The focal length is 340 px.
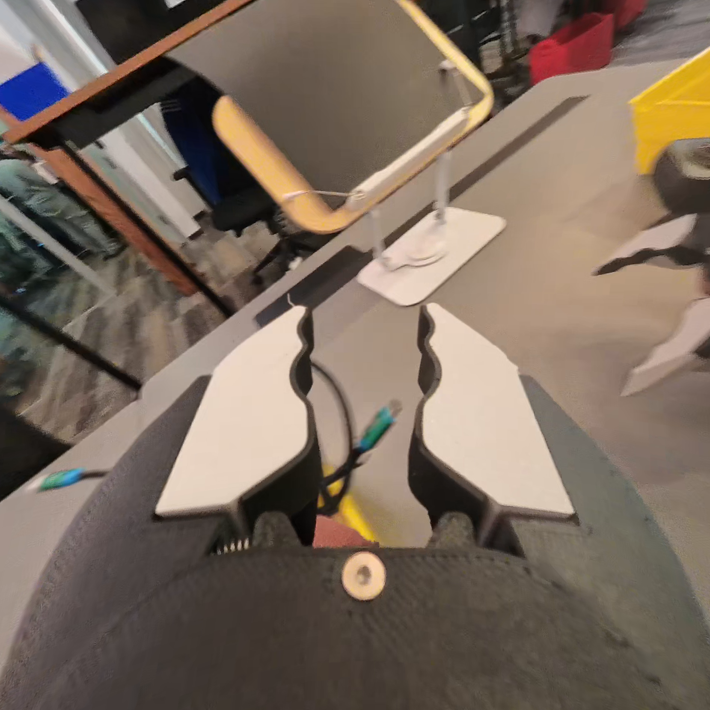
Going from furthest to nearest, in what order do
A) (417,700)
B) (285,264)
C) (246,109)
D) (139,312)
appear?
(139,312) > (285,264) > (246,109) > (417,700)

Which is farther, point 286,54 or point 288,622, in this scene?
point 286,54

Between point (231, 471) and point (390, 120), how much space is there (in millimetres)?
506

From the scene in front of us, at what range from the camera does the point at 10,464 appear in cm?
87.6

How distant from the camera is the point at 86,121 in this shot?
1.276 m

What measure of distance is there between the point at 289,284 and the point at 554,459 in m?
0.706

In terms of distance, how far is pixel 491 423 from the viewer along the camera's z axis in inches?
3.04

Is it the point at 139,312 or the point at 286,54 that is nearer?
the point at 286,54

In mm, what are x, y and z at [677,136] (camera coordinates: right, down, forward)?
(392, -266, 390)

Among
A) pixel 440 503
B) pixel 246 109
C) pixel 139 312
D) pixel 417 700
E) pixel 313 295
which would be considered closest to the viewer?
pixel 417 700

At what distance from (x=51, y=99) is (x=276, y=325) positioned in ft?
5.723

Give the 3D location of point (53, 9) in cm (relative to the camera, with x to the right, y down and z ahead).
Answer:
(-247.3, -285.1, 276.8)

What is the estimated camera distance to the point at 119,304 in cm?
343.4

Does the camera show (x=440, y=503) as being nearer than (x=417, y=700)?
No

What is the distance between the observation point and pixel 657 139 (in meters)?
0.412

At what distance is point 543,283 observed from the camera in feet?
1.420

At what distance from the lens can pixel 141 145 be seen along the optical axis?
11.660 feet

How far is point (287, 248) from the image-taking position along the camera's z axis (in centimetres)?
207.8

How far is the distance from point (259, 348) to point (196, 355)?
0.681 metres

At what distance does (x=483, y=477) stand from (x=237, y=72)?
0.589 metres

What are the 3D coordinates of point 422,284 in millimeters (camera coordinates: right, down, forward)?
(107, -113, 532)

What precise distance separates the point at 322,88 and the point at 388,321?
329 mm

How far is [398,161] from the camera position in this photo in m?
0.420
